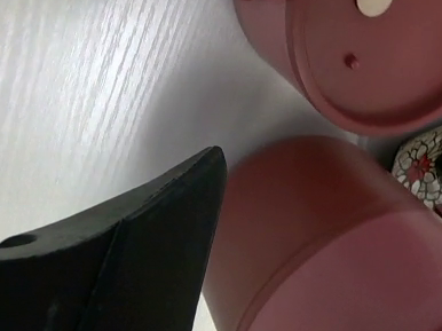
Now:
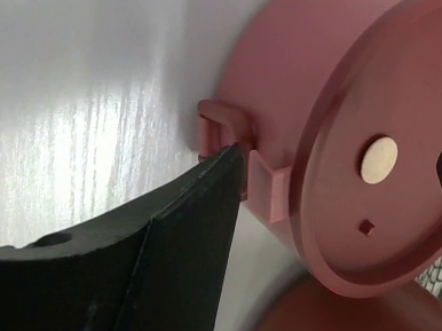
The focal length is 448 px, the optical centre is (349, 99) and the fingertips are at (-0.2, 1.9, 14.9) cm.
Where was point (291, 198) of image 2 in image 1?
out of view
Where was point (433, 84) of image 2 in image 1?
out of view
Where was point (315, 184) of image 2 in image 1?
out of view
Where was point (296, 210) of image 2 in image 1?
out of view
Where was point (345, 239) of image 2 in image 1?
[331, 62]
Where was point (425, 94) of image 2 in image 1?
out of view
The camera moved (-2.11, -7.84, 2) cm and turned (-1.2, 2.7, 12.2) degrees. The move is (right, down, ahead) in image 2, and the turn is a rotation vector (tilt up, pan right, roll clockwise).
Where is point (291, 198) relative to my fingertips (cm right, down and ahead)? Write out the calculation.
In image 1: out of view, so can't triangulate
Depth by eye ≈ 15.5 cm
Right of the camera = (x - centre x) × depth / focal length = (291 - 349) × 15.5 / 448 = -2.0 cm
Down from the camera = (y - centre y) × depth / focal length = (198 - 99) × 15.5 / 448 = 3.4 cm
Offset = (right, down, depth) - fingertips = (-2.0, 3.4, 15.5) - (-0.2, 1.9, 14.9) = (-1.8, 1.5, 0.6) cm
Between the fingers? maybe
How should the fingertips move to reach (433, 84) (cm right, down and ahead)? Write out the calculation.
In image 1: out of view, so can't triangulate
Depth by eye ≈ 19.5 cm
Right of the camera = (x - centre x) × depth / focal length = (433 - 349) × 19.5 / 448 = 3.7 cm
Down from the camera = (y - centre y) × depth / focal length = (84 - 99) × 19.5 / 448 = -0.7 cm
Offset = (right, down, depth) - fingertips = (3.7, -0.7, 19.5) - (-0.2, 1.9, 14.9) = (3.9, -2.6, 4.6) cm
Between the fingers? no
